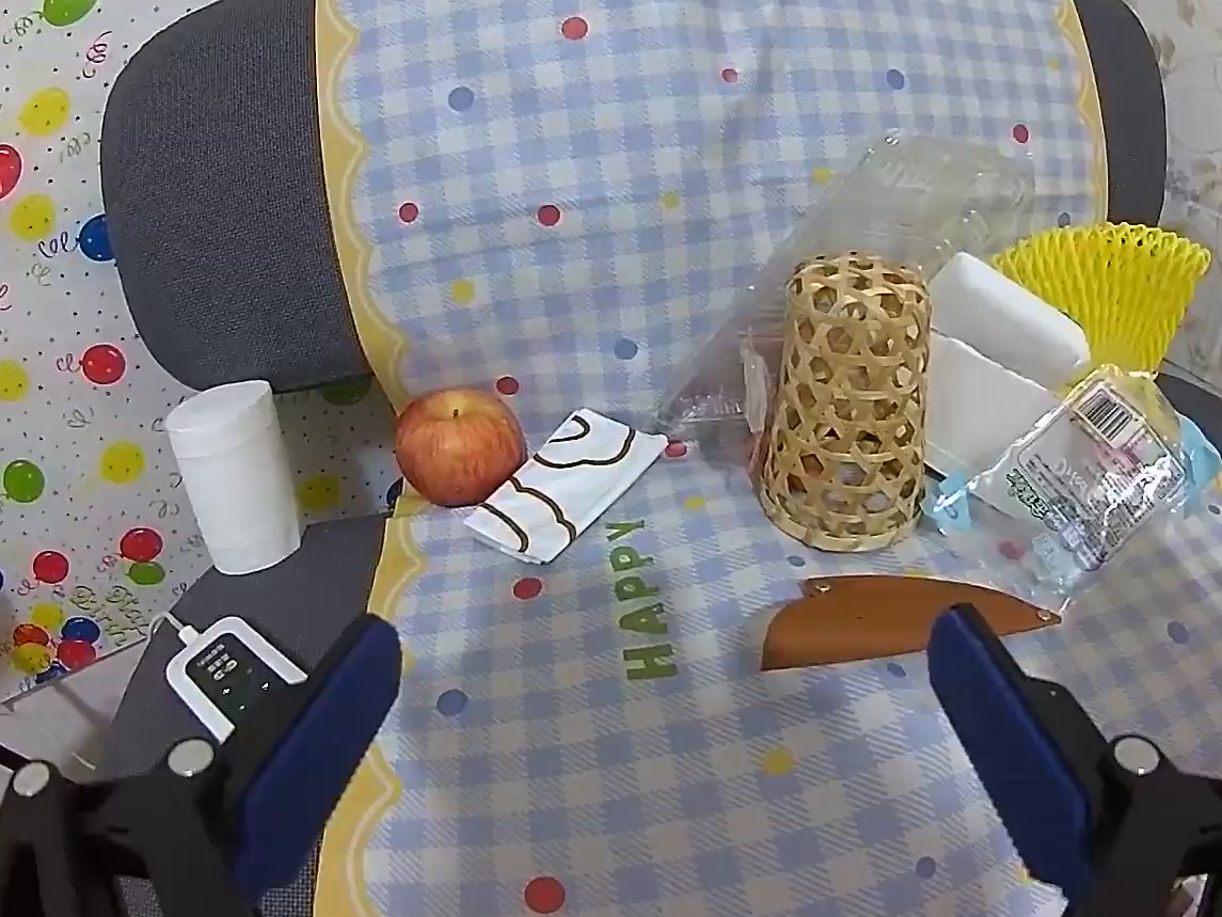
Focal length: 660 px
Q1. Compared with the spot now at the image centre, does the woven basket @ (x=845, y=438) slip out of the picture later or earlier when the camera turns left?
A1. earlier

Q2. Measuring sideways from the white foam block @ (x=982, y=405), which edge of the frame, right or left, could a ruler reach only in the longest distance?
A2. left

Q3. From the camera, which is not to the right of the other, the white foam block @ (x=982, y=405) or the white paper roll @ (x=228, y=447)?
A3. the white paper roll

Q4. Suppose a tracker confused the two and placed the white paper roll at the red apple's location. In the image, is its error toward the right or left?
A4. right

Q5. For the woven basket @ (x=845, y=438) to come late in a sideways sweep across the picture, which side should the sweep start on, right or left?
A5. left

